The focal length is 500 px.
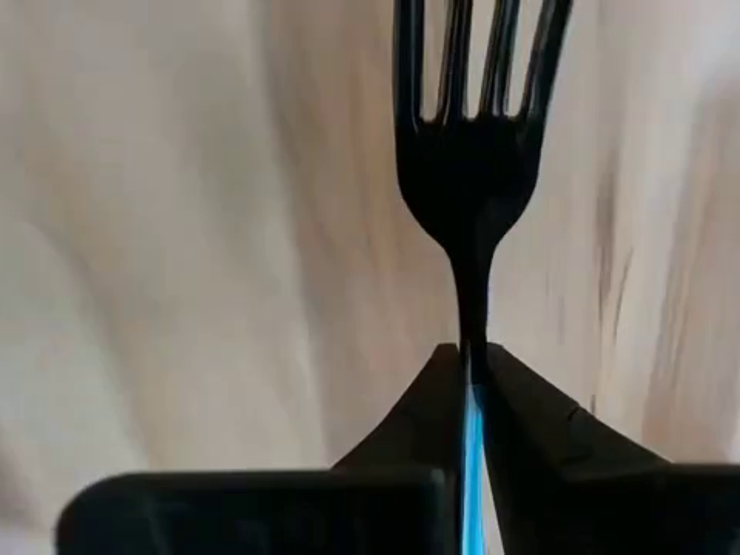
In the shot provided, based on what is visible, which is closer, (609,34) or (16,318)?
(609,34)

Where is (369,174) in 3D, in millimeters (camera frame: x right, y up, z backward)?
(0, 23, -115)

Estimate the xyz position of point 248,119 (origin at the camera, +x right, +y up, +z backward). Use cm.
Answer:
(-2.6, 3.4, -11.1)

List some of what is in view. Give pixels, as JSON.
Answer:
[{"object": "teal handle", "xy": [469, 440]}]

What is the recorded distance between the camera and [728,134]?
110 mm

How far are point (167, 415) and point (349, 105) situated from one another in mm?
97

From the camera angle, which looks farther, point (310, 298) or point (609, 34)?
point (310, 298)

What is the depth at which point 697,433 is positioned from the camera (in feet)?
0.488

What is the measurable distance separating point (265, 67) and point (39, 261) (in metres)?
0.071

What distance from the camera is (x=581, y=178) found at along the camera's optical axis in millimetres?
115

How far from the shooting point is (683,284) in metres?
0.127

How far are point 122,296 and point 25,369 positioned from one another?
3.4 cm

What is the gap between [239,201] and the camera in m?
0.118

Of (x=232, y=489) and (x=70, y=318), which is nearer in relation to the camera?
(x=232, y=489)

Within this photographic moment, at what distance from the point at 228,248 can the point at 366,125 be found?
0.144ft

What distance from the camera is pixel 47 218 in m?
0.121

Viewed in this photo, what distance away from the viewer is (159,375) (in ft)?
0.454

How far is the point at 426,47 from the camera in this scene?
0.337 ft
